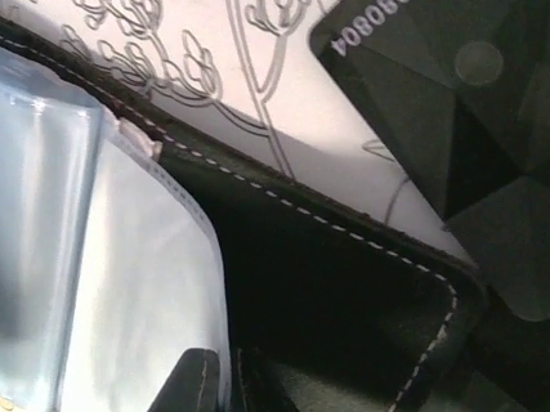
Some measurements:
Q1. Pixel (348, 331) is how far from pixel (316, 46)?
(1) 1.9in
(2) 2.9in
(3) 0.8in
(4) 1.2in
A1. 1

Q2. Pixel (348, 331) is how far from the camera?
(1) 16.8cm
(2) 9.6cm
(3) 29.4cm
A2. 2

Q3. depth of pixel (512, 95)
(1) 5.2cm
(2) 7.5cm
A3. 2

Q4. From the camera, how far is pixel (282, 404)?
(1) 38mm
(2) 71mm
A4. 2

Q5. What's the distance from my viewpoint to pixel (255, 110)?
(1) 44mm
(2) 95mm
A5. 2

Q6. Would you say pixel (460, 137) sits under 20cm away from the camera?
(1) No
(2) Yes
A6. 2

